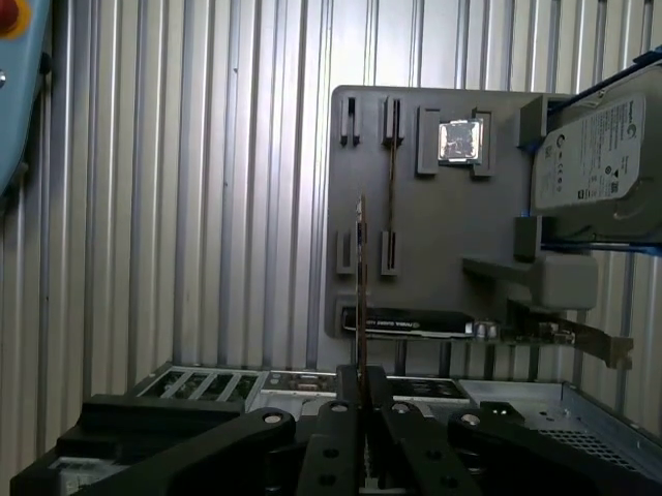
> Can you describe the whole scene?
A dark gripper at the bottom holds a thin part edge-on above what looks like an open computer case. Behind it, a grey holder with slots carries computer parts, including a hard drive, a square chip and a card with a metal bracket. Everything sits against a ridged, silvery metal surface.
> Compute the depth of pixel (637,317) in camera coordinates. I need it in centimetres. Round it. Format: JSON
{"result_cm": 36}
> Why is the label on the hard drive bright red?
It isn't red; the label is white.
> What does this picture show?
A robot's gripper holds a thin stick-like part upright over an open computer chassis, with a grey holder of computer parts beyond it.
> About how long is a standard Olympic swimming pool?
50 metres
